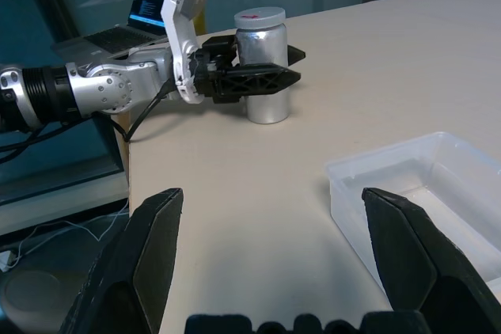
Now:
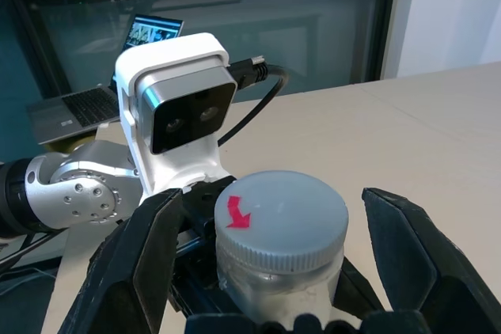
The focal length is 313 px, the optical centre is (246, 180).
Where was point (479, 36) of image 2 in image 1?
out of view
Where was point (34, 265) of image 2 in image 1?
[66, 218]
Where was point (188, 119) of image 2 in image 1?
out of view
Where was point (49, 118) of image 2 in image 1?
[77, 51]
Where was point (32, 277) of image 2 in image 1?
[64, 230]
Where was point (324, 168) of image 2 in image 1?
[353, 59]
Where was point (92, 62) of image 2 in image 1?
[102, 10]
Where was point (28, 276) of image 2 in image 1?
[61, 230]
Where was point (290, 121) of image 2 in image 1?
[312, 33]
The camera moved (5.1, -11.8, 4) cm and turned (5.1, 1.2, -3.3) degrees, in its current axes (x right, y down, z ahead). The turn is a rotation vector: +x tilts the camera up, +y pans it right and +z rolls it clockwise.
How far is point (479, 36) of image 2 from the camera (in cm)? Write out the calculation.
Match in image 1: out of view, so can't triangulate
Depth ≈ 103.7 cm
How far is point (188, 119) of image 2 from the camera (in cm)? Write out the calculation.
Match in image 1: out of view, so can't triangulate
Depth ≈ 16.0 cm
